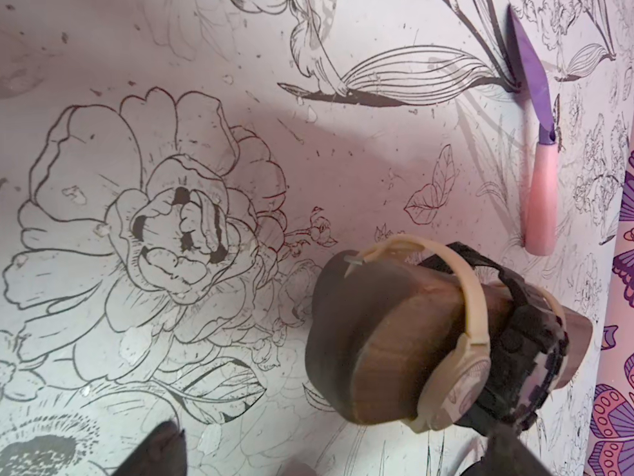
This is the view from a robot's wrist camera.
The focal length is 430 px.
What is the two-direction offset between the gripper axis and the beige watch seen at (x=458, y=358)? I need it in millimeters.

Right by 41 mm, down by 21 mm.

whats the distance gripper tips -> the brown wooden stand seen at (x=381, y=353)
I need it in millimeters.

36 mm.

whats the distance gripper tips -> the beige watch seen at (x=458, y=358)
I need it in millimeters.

64 mm.

